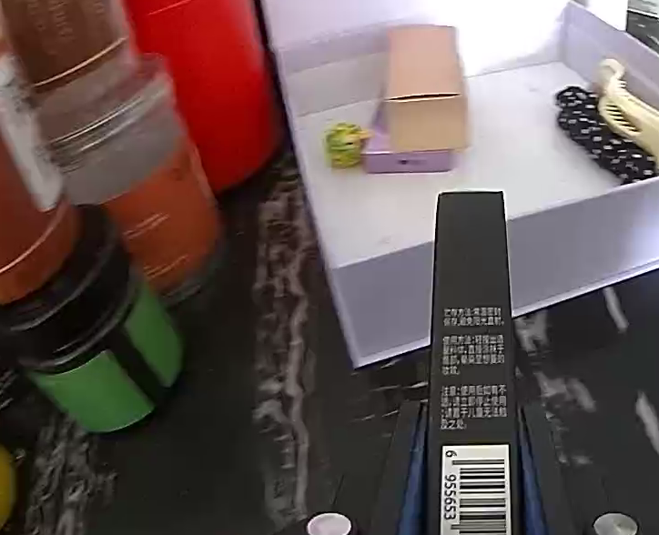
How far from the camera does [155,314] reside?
0.776ft

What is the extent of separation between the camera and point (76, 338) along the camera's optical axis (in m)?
0.20

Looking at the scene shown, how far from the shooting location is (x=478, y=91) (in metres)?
0.38

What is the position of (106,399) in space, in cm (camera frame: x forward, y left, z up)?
(22.1, 9.7, -5.4)

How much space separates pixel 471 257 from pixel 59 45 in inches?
7.78

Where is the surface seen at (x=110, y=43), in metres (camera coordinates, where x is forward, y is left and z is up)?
(0.226, 0.104, 0.098)

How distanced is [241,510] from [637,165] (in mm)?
258

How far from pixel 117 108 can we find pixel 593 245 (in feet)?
0.70

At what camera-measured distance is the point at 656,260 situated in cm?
23.6

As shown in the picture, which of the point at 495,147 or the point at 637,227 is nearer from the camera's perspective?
the point at 637,227

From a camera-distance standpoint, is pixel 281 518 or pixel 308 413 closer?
pixel 281 518

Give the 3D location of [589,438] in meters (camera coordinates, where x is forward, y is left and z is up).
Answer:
(0.190, -0.097, -0.066)

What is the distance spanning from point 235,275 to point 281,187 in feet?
0.24

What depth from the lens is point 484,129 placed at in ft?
1.12

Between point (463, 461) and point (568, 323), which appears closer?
point (463, 461)

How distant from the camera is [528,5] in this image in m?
0.36

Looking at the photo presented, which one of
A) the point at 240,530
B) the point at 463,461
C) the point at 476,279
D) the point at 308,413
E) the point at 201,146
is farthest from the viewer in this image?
the point at 201,146

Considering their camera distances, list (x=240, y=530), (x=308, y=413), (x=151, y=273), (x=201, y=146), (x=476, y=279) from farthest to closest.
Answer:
(x=201, y=146) > (x=151, y=273) > (x=308, y=413) > (x=240, y=530) > (x=476, y=279)

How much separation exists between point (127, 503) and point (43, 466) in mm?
57

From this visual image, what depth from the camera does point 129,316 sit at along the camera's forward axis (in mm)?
218

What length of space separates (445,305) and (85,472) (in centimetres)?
19.5

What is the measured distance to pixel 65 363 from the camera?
0.20m

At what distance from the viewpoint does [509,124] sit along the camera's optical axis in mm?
340
